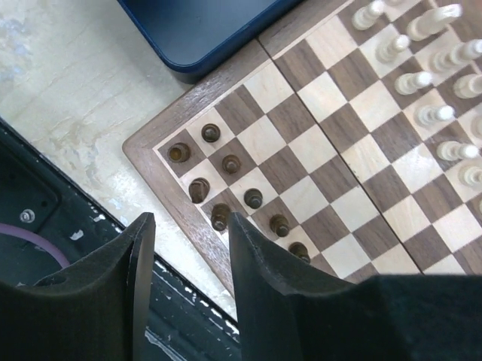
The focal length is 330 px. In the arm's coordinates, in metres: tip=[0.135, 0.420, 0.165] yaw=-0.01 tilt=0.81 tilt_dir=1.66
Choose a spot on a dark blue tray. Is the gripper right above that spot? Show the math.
Dark blue tray: pixel (196, 30)
Where the gripper would land: (208, 191)
Error right in the image ≈ -0.012 m
Error up in the image ≈ 0.137 m
Image right, in the arm's axes = (cos(yaw), sin(yaw)) = (cos(-0.01), sin(-0.01)) = (1.000, -0.010)
Image up, in the arm's axes = (-sin(yaw), cos(yaw)) = (0.010, 1.000)
Move = error right * image right + error up * image up = -0.012 * (1.000, -0.010) + 0.137 * (0.010, 1.000) = (-0.011, 0.137) m
Target = tip + move = (0.135, 0.420) + (-0.011, 0.137) = (0.124, 0.557) m
Length of the move = sqrt((-0.011)^2 + 0.137^2) = 0.137 m
Lined up (within 0.02 m)? 0.137 >= 0.02, so no
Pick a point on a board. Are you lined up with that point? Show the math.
Board: pixel (307, 109)
Where the gripper would land: (208, 191)
Error right in the image ≈ 0.079 m
Error up in the image ≈ 0.067 m
Image right, in the arm's axes = (cos(yaw), sin(yaw)) = (cos(-0.01), sin(-0.01)) = (1.000, -0.010)
Image up, in the arm's axes = (-sin(yaw), cos(yaw)) = (0.010, 1.000)
Move = error right * image right + error up * image up = 0.079 * (1.000, -0.010) + 0.067 * (0.010, 1.000) = (0.080, 0.066) m
Target = tip + move = (0.135, 0.420) + (0.080, 0.066) = (0.215, 0.486) m
Length of the move = sqrt(0.080^2 + 0.066^2) = 0.104 m
Lined up (within 0.02 m)? 0.104 >= 0.02, so no
